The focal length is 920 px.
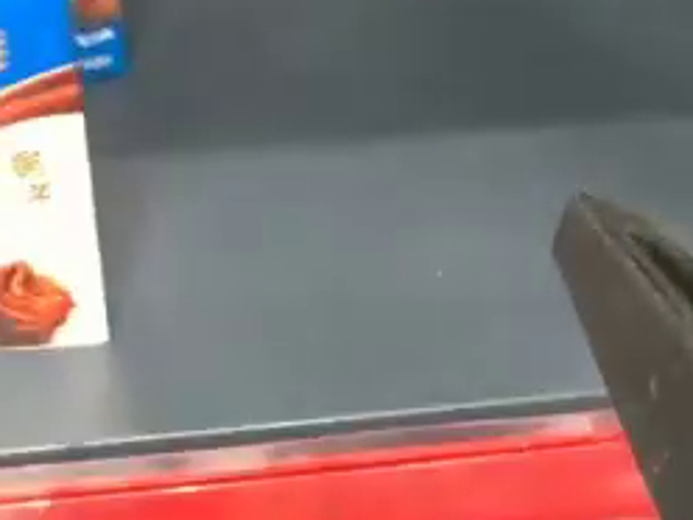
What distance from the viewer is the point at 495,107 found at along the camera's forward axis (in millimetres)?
360

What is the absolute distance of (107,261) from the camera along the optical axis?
29.3 centimetres

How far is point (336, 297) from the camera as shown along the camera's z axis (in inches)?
11.55

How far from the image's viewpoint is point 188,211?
312 mm

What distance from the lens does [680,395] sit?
0.345ft

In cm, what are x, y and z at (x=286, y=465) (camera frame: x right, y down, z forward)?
(-1.8, 5.8, 26.1)

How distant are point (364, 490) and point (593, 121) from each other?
0.168 meters

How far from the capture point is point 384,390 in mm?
271

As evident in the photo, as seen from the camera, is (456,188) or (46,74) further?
(456,188)

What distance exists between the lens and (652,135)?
35.9cm

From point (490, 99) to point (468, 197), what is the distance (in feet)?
0.177

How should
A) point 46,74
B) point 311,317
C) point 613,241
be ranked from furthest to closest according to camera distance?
point 311,317 → point 46,74 → point 613,241

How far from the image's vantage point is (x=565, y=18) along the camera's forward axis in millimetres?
402

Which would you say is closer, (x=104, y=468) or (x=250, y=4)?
(x=104, y=468)

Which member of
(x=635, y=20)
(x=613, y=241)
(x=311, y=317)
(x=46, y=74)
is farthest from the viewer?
(x=635, y=20)

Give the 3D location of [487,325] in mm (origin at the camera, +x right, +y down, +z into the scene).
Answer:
(40, 20, 292)

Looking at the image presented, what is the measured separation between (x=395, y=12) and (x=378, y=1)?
1.0 centimetres

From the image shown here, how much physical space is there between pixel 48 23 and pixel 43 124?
28 millimetres

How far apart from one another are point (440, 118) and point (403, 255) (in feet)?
0.231

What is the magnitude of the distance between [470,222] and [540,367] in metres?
0.059

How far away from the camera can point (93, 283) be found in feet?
0.827

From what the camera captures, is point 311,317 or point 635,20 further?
point 635,20

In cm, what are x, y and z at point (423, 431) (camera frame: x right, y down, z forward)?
(2.0, 4.8, 26.7)
